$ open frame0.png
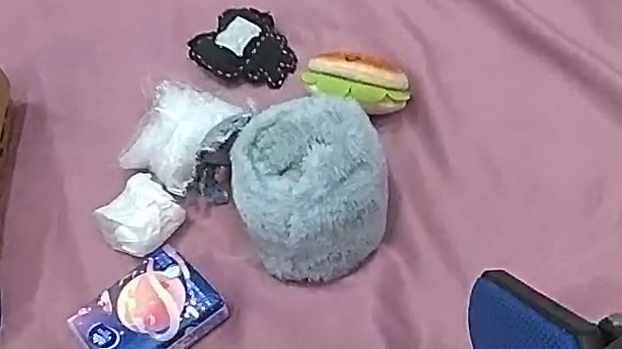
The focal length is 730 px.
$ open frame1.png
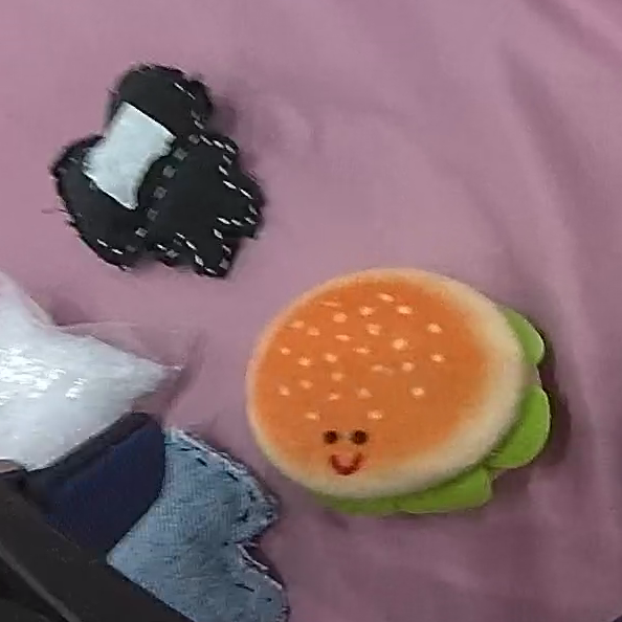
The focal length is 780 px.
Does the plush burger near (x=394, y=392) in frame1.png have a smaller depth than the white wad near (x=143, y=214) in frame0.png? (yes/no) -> yes
